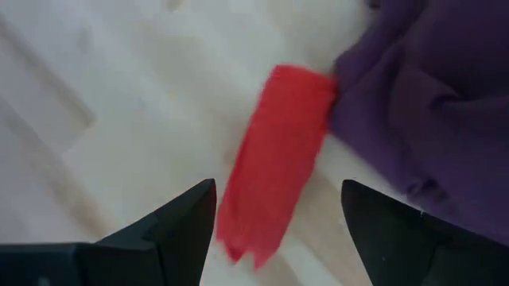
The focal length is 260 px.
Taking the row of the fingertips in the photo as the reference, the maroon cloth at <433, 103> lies above it.
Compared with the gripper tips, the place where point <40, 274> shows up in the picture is lower.
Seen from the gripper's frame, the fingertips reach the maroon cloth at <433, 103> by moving 0.07 m to the right, 0.04 m up and 0.01 m forward.
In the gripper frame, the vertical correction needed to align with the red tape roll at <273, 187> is 0.03 m down.
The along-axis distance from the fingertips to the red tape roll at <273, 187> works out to 0.05 m.
